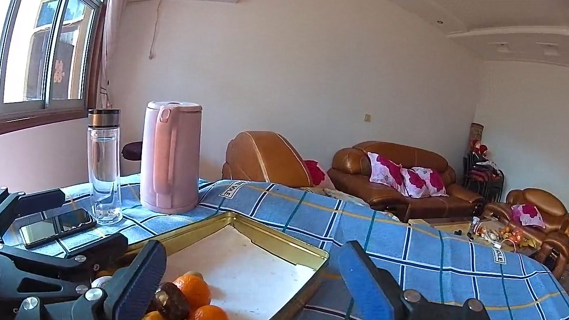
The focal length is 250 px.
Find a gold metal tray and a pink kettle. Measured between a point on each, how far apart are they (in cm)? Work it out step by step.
Gold metal tray: at (312, 260), depth ≈ 34.6 cm
Pink kettle: at (172, 125), depth ≈ 43.0 cm
Gap across the image ≈ 31.8 cm
Depth gap = 43.0 - 34.6 = 8.4 cm
Total distance = √(gap across the image² + depth gap²) = √(31.8² + 8.4²) = 32.9 cm
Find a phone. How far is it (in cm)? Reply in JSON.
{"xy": [65, 224], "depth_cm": 36.5}
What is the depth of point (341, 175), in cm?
249.8
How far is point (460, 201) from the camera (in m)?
2.246
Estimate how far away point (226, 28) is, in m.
2.259
